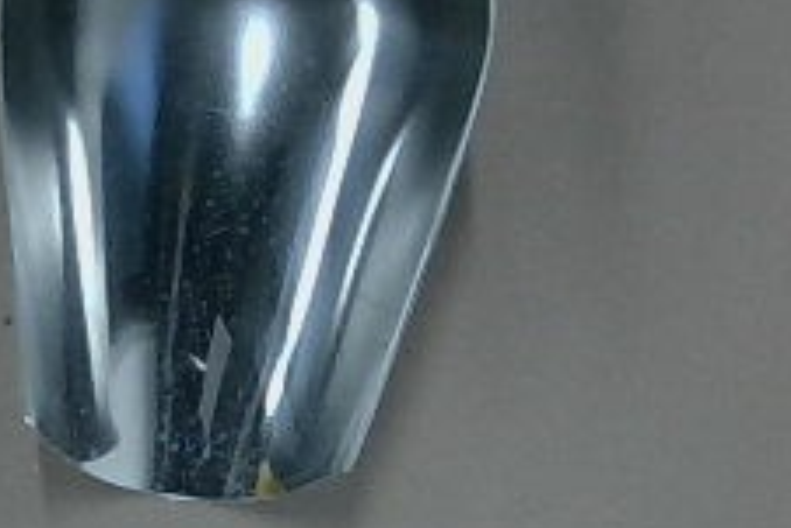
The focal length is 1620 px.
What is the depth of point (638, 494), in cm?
36.5
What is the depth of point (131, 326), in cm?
34.3
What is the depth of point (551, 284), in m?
0.36
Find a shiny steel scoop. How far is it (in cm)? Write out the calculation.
Position in the image: (243, 8)
Edges: (5, 48), (488, 48)
Size in pixels = 488 − 5 = 483 px
Physical size ≈ 9.7 cm
Distance = focal length × physical size ÷ size in pixels = 1620 × 9.7 ÷ 483 = 32.5 cm
